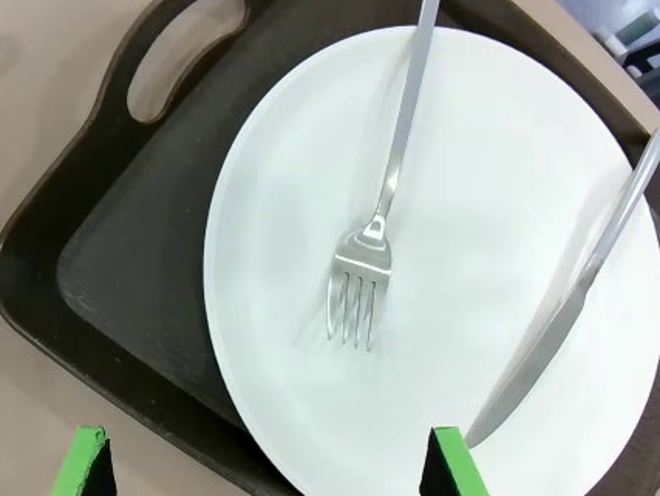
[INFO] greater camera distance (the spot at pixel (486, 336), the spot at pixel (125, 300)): the spot at pixel (486, 336)
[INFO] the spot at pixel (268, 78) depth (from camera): 270 mm
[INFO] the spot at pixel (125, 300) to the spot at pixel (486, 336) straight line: 176 mm
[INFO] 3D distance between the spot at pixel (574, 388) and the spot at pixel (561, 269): 66 mm
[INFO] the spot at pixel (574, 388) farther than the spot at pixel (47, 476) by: 73 mm
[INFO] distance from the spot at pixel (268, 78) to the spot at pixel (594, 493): 295 mm
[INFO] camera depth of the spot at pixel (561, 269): 298 mm
